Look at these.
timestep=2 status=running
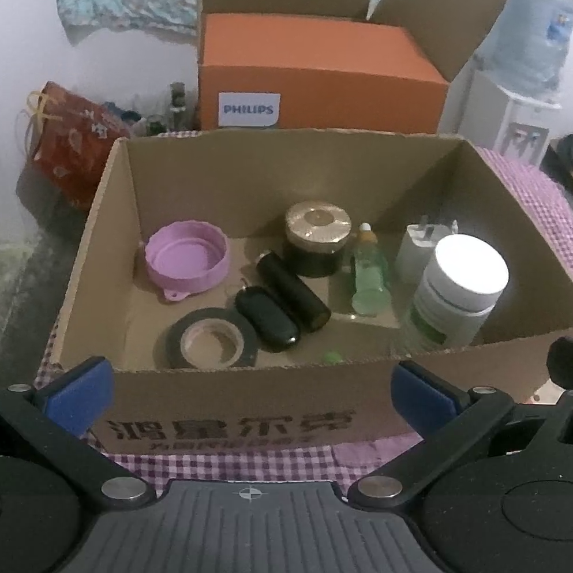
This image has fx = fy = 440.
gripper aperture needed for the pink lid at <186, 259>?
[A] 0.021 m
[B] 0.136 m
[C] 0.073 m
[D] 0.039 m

C

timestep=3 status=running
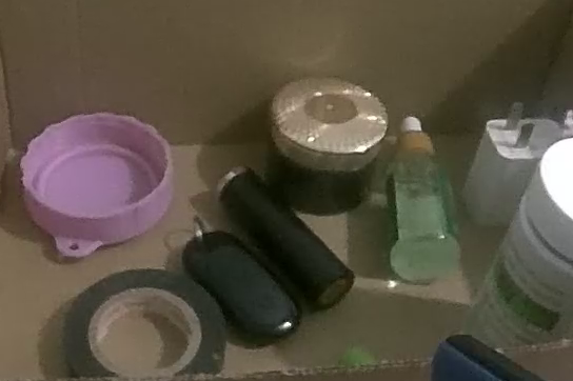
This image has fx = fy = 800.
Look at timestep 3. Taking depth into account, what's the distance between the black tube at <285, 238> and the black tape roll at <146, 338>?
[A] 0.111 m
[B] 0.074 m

B

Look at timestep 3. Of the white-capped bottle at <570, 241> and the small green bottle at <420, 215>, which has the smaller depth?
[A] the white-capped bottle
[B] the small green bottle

A

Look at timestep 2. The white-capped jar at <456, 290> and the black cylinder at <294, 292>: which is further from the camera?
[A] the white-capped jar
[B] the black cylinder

B

